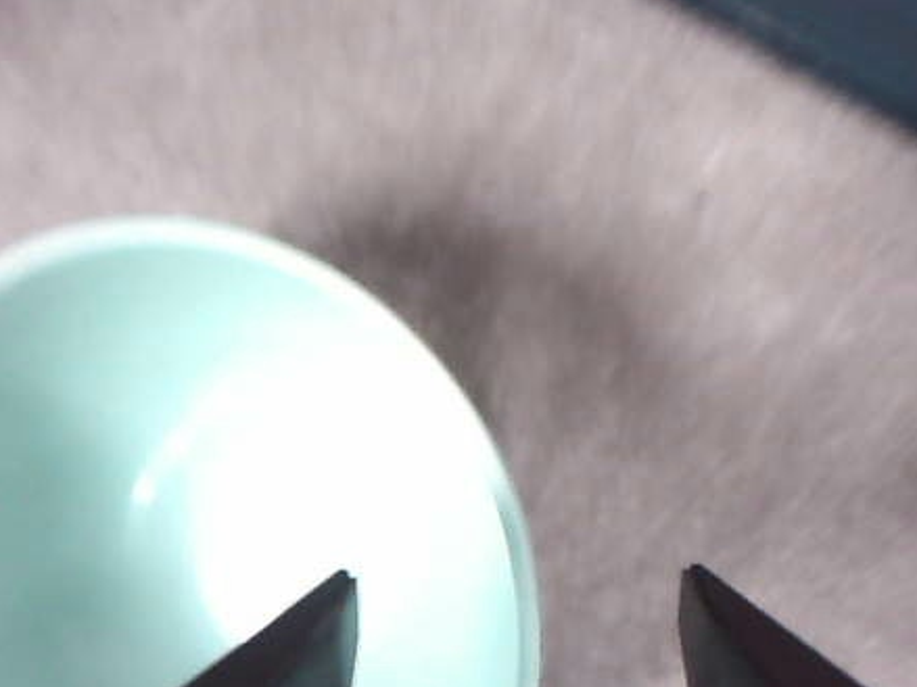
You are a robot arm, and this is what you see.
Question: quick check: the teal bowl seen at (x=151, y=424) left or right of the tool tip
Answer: left

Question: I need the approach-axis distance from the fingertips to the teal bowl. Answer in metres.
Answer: about 0.071 metres

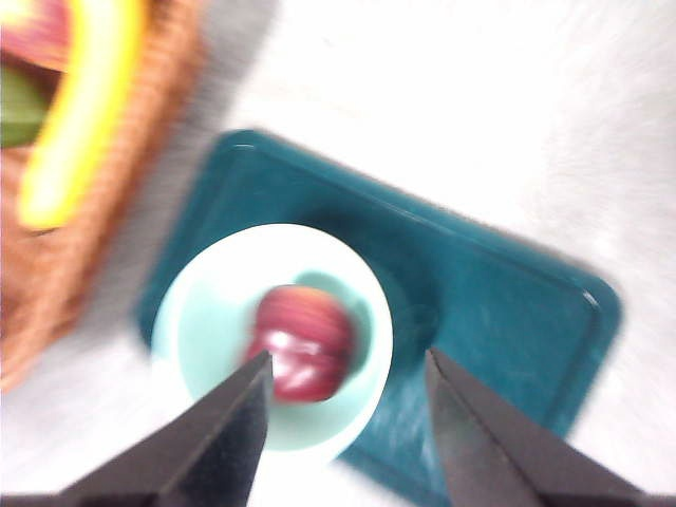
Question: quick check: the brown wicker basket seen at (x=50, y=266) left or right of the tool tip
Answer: left

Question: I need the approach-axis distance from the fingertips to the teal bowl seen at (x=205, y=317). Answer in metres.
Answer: about 0.135 metres

